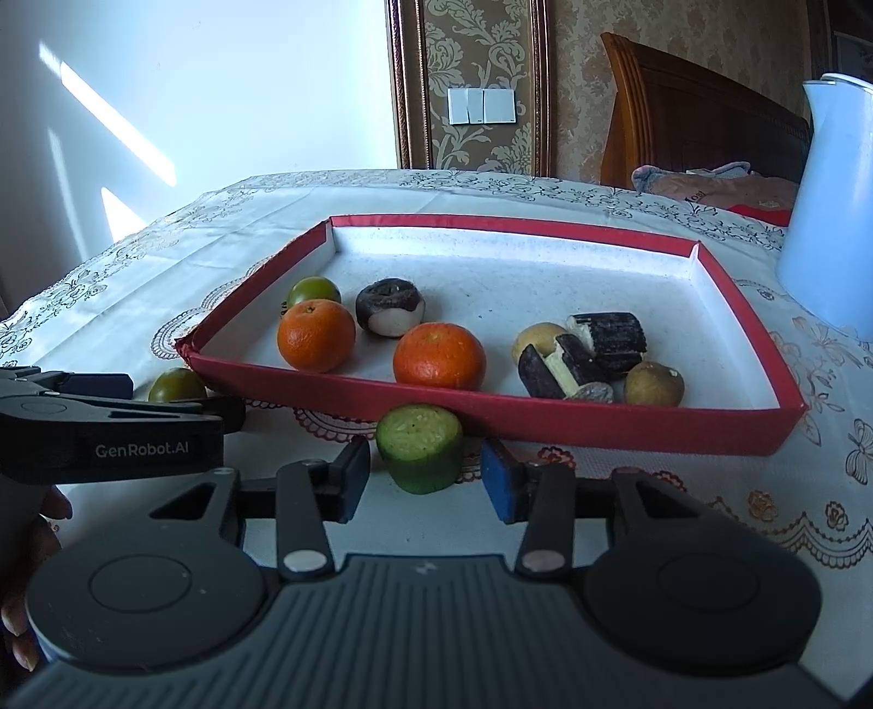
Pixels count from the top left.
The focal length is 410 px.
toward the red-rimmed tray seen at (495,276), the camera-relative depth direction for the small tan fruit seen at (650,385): farther
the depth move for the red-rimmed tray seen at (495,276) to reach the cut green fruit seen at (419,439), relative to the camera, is closer
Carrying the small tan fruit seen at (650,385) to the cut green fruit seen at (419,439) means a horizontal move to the left in the frame.
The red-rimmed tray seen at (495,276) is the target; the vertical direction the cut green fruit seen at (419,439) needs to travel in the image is up.
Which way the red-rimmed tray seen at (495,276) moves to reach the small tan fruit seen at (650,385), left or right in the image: right.
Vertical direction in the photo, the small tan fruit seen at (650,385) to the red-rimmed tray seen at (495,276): up.
